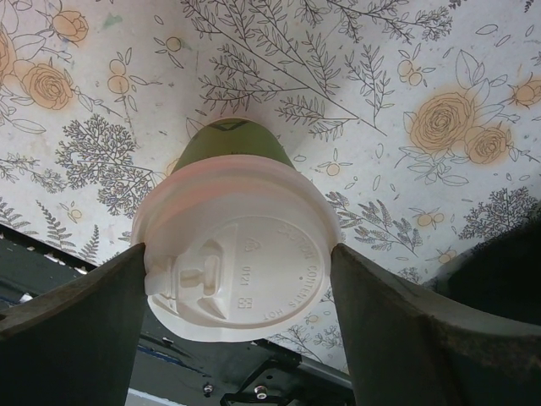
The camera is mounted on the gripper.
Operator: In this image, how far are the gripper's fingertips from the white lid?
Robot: 2.3 centimetres
